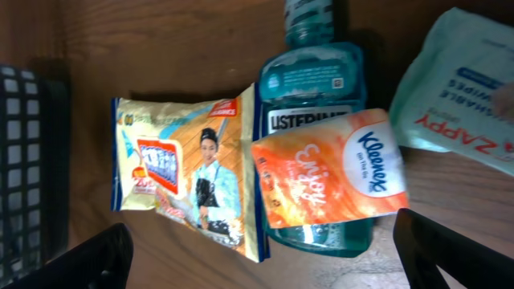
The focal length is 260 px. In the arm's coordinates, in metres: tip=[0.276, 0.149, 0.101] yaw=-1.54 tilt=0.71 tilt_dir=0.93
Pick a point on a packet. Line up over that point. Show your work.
Packet: at (329, 163)
Spot straight below the gripper: (308, 208)
Gap right in the image: about 0.012 m
Gap up in the image: about 0.025 m
Image right, in the arm's axes = (cos(yaw), sin(yaw)) = (cos(-1.54), sin(-1.54)) = (0.031, -1.000)
Image up, in the arm's axes = (-sin(yaw), cos(yaw)) = (1.000, 0.031)
Move = gap right * image right + gap up * image up = 0.012 * (0.031, -1.000) + 0.025 * (1.000, 0.031) = (0.025, -0.011) m
Goal = tip + move = (0.276, 0.149) + (0.025, -0.011) = (0.301, 0.138) m
Length of the move = sqrt(0.025^2 + (-0.011)^2) = 0.027 m
Lined up already (within 0.02 m)? 0.027 >= 0.02, so no
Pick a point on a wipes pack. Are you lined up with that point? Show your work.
Wipes pack: at (452, 108)
Spot straight below the gripper: (308, 208)
Gap right in the image: about 0.063 m
Gap up in the image: about 0.051 m
Image right, in the arm's axes = (cos(yaw), sin(yaw)) = (cos(-1.54), sin(-1.54)) = (0.031, -1.000)
Image up, in the arm's axes = (-sin(yaw), cos(yaw)) = (1.000, 0.031)
Move = gap right * image right + gap up * image up = 0.063 * (0.031, -1.000) + 0.051 * (1.000, 0.031) = (0.053, -0.061) m
Goal = tip + move = (0.276, 0.149) + (0.053, -0.061) = (0.329, 0.088) m
Length of the move = sqrt(0.053^2 + (-0.061)^2) = 0.081 m
Lined up (within 0.02 m)? 0.081 >= 0.02, so no
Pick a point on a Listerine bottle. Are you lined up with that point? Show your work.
Listerine bottle: at (311, 81)
Spot straight below the gripper: (308, 208)
Gap right in the image: about -0.006 m
Gap up in the image: about 0.071 m
Image right, in the arm's axes = (cos(yaw), sin(yaw)) = (cos(-1.54), sin(-1.54)) = (0.031, -1.000)
Image up, in the arm's axes = (-sin(yaw), cos(yaw)) = (1.000, 0.031)
Move = gap right * image right + gap up * image up = -0.006 * (0.031, -1.000) + 0.071 * (1.000, 0.031) = (0.071, 0.008) m
Goal = tip + move = (0.276, 0.149) + (0.071, 0.008) = (0.347, 0.157) m
Length of the move = sqrt(0.071^2 + 0.008^2) = 0.071 m
Lined up (within 0.02 m)? 0.071 >= 0.02, so no
